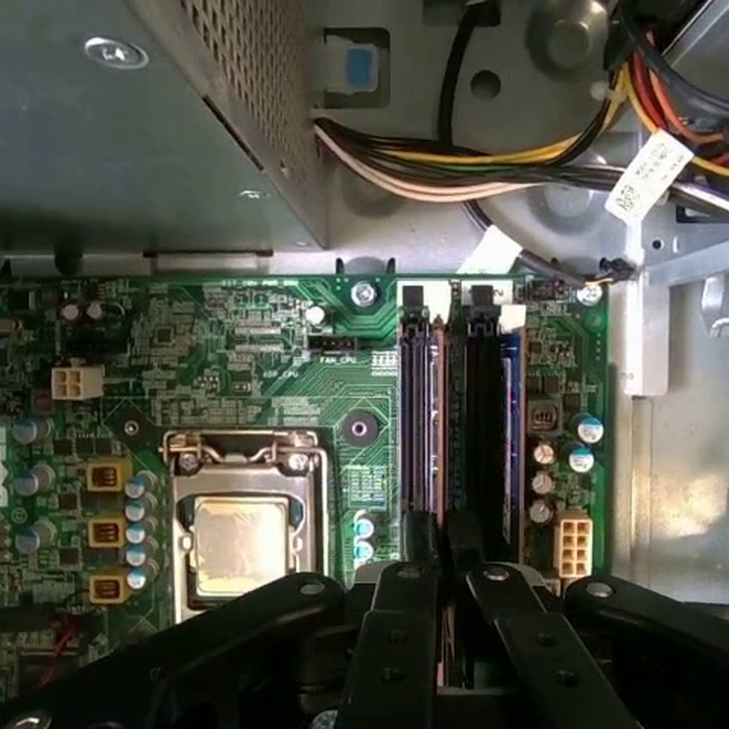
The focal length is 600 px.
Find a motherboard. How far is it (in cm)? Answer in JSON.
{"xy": [138, 448], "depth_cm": 19.6}
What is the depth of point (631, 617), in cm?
9.8
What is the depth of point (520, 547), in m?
0.179
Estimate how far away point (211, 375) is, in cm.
19.5
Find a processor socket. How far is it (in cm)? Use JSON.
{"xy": [246, 486], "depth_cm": 19.2}
